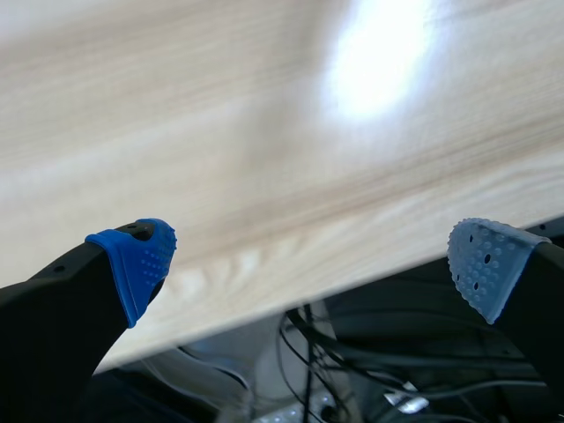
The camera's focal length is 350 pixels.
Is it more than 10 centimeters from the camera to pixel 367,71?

Yes

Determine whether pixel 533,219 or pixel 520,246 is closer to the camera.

Out of pixel 533,219 and pixel 520,246, closest to the camera is pixel 520,246.

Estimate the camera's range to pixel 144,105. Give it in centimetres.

Relative to the camera, pixel 144,105 sits at a depth of 20.2 centimeters.

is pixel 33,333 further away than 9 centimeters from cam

No

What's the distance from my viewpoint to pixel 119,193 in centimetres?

In this image, the depth of pixel 119,193 is roughly 19.8 centimeters.

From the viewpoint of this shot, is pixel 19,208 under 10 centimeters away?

No

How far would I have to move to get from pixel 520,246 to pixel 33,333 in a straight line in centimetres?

The Euclidean distance from pixel 520,246 to pixel 33,333 measures 10.5 centimeters.

